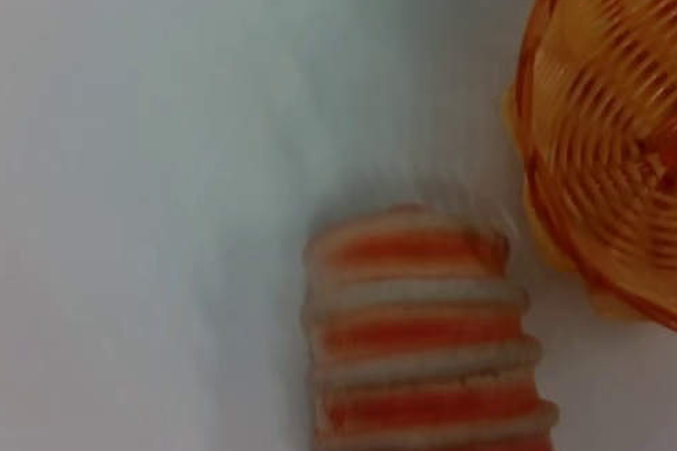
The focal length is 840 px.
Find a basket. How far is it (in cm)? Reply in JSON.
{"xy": [659, 113], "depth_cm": 25.2}
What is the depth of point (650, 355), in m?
0.243
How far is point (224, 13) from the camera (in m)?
0.251
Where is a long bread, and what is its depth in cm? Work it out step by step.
Pixel: (423, 360)
Endpoints: (309, 352), (529, 333)
Apparent span = sqrt((529 - 309)**2 + (352 - 333)**2) = 221 px
True span ~ 5.4 cm
Depth = focal length * true span / apparent span = 840 * 5.4 / 221 = 20.5 cm
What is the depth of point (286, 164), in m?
0.239
